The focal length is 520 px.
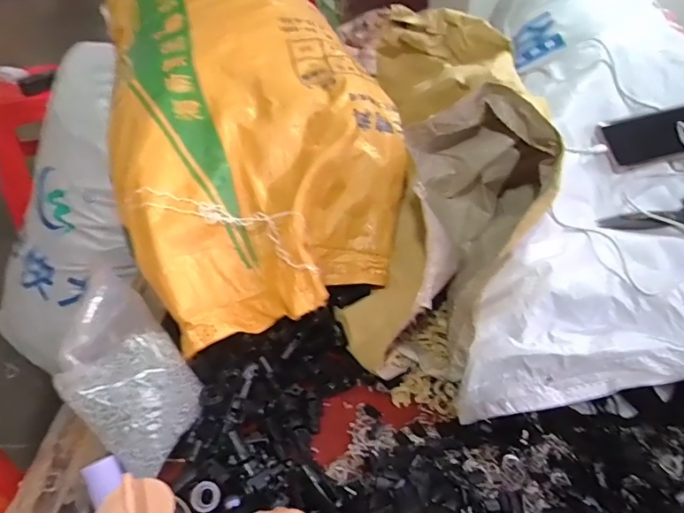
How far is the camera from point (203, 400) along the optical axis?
23.25 inches

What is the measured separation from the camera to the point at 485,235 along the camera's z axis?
662 mm

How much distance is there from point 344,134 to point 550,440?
44.8cm

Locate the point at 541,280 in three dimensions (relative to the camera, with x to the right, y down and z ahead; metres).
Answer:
(0.228, 0.028, 0.585)

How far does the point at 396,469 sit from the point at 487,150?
0.375 metres

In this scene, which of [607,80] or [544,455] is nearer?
[544,455]

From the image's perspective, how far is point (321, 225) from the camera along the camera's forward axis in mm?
678

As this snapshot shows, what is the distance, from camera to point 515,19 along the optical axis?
94.8 centimetres

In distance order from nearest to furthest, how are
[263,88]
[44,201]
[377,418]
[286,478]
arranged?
[286,478], [377,418], [263,88], [44,201]

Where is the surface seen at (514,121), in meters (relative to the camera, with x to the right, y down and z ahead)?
(0.187, -0.146, 0.555)

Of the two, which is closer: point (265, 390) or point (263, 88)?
point (265, 390)

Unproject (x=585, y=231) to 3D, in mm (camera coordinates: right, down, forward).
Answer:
(299, -31, 627)

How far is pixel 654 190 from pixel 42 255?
1242mm

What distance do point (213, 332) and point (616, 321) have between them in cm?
45.1

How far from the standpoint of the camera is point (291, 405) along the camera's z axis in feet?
1.969

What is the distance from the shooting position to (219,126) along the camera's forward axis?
2.274ft

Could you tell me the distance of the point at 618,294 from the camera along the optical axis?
0.574m

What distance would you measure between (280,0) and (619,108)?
582mm

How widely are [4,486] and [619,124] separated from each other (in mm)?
925

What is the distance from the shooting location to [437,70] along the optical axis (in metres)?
0.846

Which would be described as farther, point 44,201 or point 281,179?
point 44,201

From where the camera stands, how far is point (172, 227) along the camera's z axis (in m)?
0.621

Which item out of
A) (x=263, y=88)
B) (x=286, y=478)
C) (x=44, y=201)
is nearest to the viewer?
(x=286, y=478)
